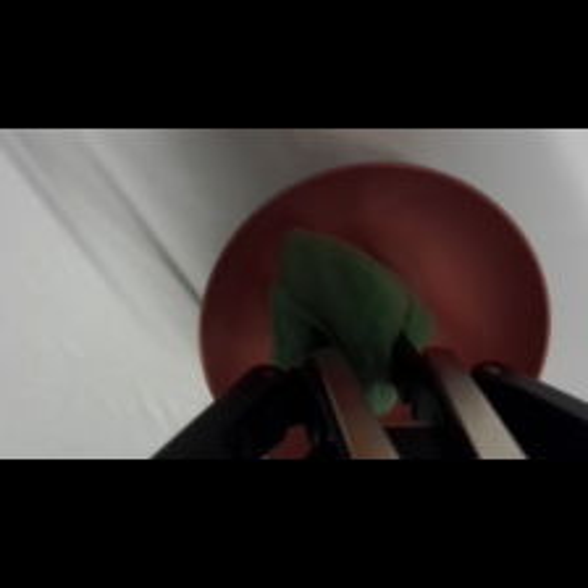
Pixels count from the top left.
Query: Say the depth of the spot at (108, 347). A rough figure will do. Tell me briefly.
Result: The spot at (108, 347) is at a depth of 0.23 meters.
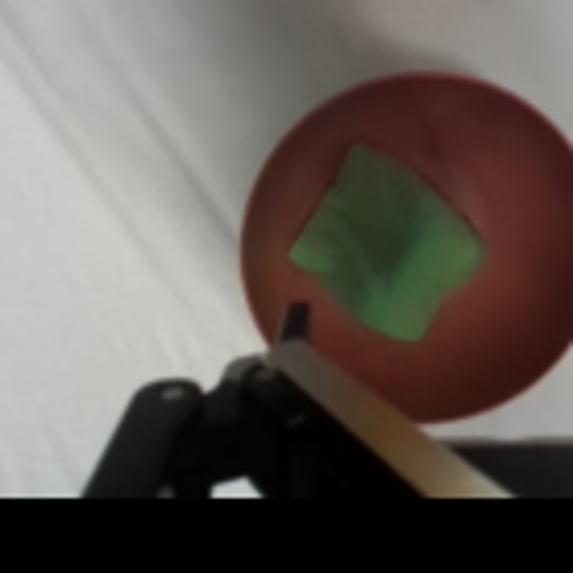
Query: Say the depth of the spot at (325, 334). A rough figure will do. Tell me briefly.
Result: The spot at (325, 334) is at a depth of 0.29 meters.
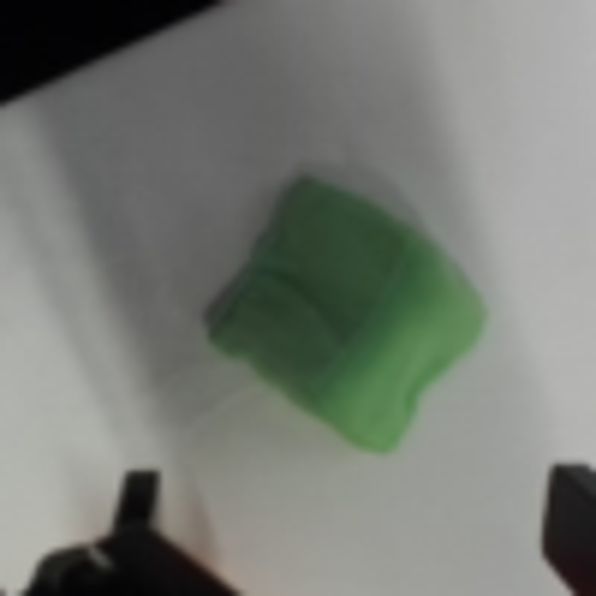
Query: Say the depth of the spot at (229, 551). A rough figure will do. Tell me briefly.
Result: The spot at (229, 551) is at a depth of 0.31 meters.
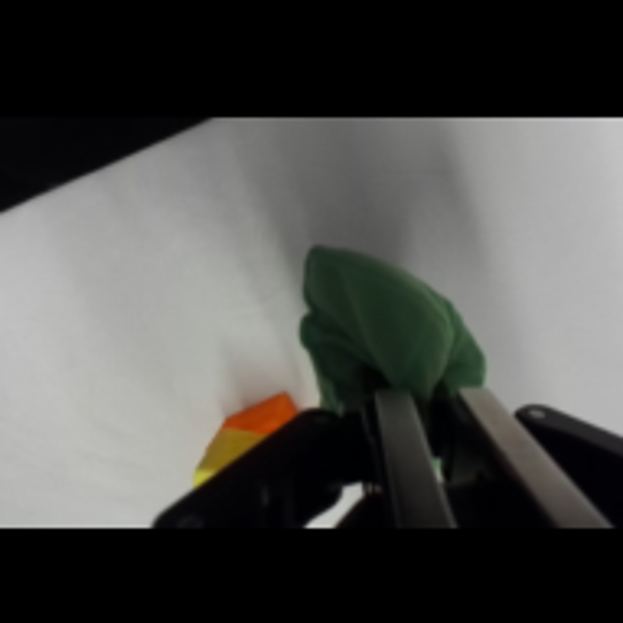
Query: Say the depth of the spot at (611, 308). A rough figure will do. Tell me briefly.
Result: The spot at (611, 308) is at a depth of 0.28 meters.
